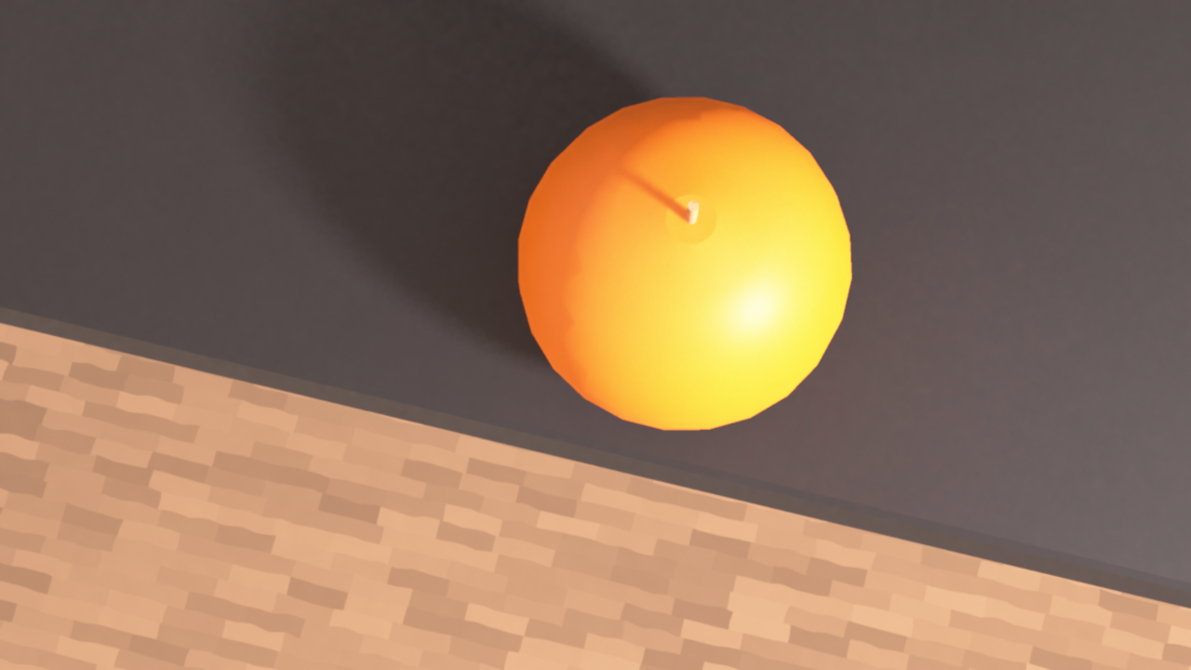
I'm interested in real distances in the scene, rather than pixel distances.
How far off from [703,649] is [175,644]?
1.294 feet

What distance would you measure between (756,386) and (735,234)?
0.128 ft

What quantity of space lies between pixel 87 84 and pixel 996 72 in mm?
255

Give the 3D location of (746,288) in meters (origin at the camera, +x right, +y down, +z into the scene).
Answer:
(0.035, -0.011, 0.454)

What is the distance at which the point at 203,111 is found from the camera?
0.542 metres

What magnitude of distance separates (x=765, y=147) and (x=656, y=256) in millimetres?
40

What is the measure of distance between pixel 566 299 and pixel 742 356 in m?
0.044

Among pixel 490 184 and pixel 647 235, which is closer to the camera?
pixel 647 235

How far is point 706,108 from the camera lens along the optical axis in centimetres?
47.4

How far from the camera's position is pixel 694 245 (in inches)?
17.82

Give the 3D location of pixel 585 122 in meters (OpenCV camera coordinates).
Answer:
(-0.003, -0.059, 0.542)

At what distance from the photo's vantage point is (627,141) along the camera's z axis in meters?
0.466

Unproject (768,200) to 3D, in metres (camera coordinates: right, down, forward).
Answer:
(0.041, -0.032, 0.459)

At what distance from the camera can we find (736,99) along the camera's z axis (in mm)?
543

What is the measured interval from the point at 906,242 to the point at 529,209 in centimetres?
11.3

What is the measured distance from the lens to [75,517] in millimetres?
1469

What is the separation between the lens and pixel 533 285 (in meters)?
0.474

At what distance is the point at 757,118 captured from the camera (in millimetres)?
480

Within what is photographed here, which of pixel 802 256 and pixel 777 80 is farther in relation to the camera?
pixel 777 80

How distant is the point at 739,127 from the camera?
1.540 feet
